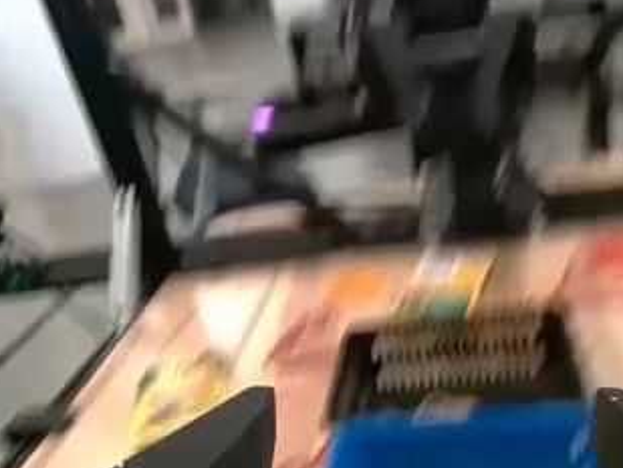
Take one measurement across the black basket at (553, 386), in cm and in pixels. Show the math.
Physical size ≈ 15.8 cm
Edges: (337, 373), (574, 352)
Size in the image = sqrt((574 - 337)^2 + (373 - 352)^2) = 238 px
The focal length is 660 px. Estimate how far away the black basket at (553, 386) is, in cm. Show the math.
Distance = focal length * physical size / size in the image = 660 * 15.8 / 238 = 43.8 cm
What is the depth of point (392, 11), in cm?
36.6
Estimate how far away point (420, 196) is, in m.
0.75
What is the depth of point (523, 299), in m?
0.56
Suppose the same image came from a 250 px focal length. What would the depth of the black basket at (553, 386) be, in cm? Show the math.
Distance = focal length * physical size / size in the image = 250 * 15.8 / 238 = 16.6 cm
